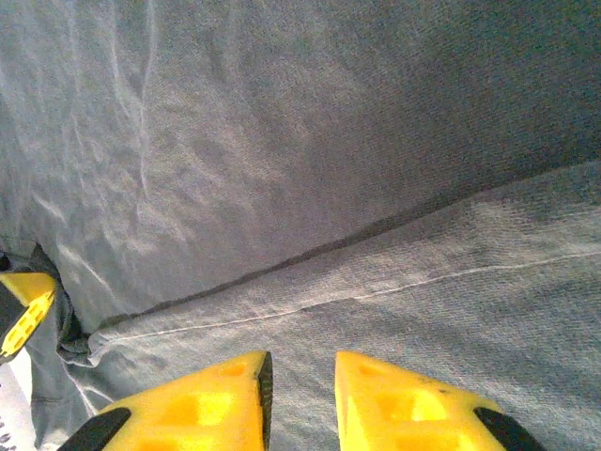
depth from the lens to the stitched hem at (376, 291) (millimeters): 134
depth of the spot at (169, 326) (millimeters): 235
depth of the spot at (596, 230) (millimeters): 90
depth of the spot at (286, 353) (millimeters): 175
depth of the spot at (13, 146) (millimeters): 292
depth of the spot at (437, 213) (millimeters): 112
